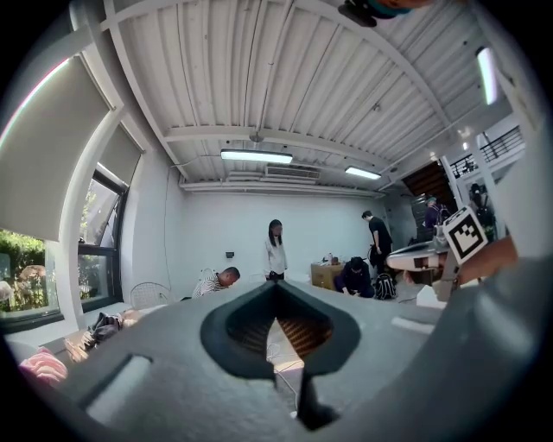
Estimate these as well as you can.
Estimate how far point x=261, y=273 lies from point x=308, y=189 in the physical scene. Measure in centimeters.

235.9 cm

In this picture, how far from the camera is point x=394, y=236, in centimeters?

393.3 cm

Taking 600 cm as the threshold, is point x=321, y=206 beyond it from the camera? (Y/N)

N

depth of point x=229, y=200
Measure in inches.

123.2 in

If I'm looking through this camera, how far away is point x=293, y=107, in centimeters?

146.1 cm

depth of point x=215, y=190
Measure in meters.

3.015 m

